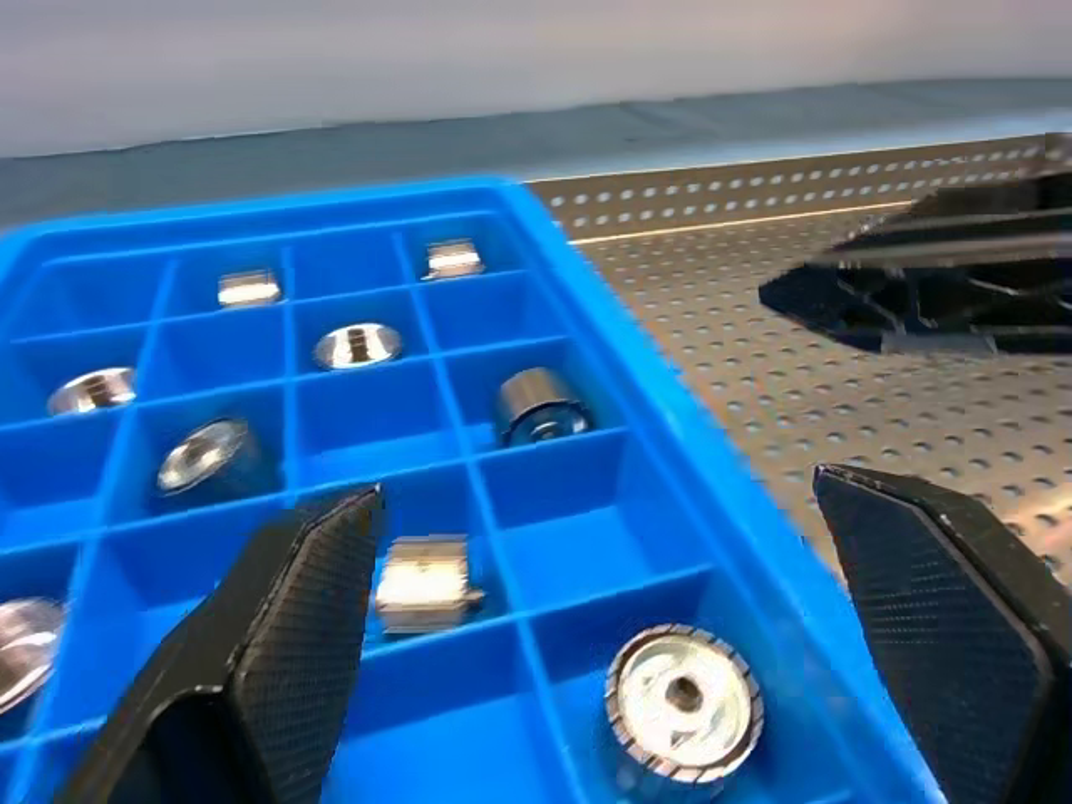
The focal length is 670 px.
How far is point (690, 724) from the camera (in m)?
0.146
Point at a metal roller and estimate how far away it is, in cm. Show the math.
Pixel: (538, 409)
Edges: (496, 412), (575, 396)
Size in pixels = sqrt((575 - 496)^2 + (412 - 396)^2) = 81 px
True size ≈ 2.7 cm
Distance from the camera = focal length * true size / size in pixels = 670 * 2.7 / 81 = 22.3 cm
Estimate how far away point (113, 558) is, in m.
0.172
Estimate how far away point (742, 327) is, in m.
0.338
